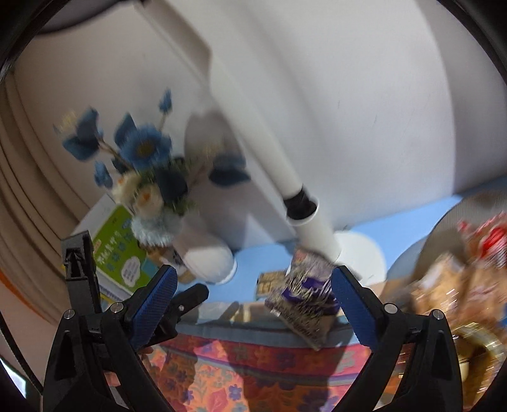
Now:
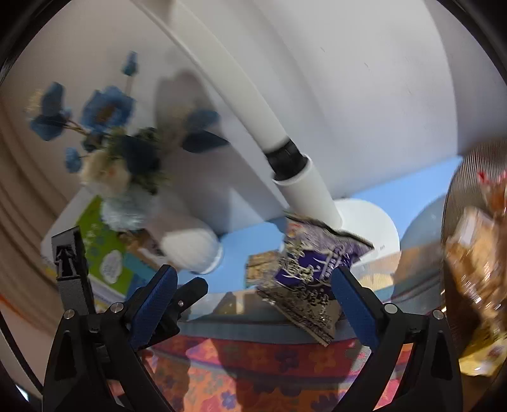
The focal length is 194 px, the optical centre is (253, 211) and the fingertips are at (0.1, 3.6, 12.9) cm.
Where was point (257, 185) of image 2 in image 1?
[272, 213]
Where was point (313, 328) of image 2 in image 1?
[309, 336]
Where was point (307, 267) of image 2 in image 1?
[309, 289]
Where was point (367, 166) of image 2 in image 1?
[368, 204]
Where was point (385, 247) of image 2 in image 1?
[374, 276]
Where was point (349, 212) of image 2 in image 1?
[348, 243]
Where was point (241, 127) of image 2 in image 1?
[262, 170]
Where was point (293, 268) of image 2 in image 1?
[297, 289]
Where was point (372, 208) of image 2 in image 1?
[367, 241]
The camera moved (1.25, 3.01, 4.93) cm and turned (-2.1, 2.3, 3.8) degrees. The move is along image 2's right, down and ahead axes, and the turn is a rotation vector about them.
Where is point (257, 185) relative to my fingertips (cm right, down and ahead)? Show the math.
In image 1: (272, 213)
Lens distortion: small
Corrected for the turn = (272, 213) rotated by (2.1, -2.3, -3.8) degrees = (264, 205)
Parallax in y = 205 - 185 = 20 px
Pixels from centre = 205 - 211 = -6 px
Depth = (focal length * move down - pixels from centre * move ahead) / parallax = (194 * 3.01 - (-6) * 4.93) / 20 = (583.94 - (-29.58)) / 20 = 613.52 / 20 = 30.7 cm
Right of the camera = (x - centre x) * depth / focal length = (257 - 253) * 30.7 / 194 = 0.6 cm
Down from the camera = (y - centre y) * depth / focal length = (185 - 211) * 30.7 / 194 = -4.1 cm
Offset = (right, down, depth) - fingertips = (0.6, -4.1, 30.7) - (0.1, 3.6, 12.9) = (0.5, -7.7, 17.8) cm
Would the fingertips close on that exact spot? no
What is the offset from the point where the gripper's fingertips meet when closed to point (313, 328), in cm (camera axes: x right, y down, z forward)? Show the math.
In image 1: (309, 336)
Lens distortion: too large to triangulate
Depth ≈ 15.8 cm
Right of the camera ≈ 5.8 cm
Down from the camera ≈ 11.4 cm
Offset = (right, down, depth) - fingertips = (5.8, 11.4, 15.8) - (0.1, 3.6, 12.9) = (5.7, 7.8, 2.9) cm
Would the fingertips close on that exact spot? no
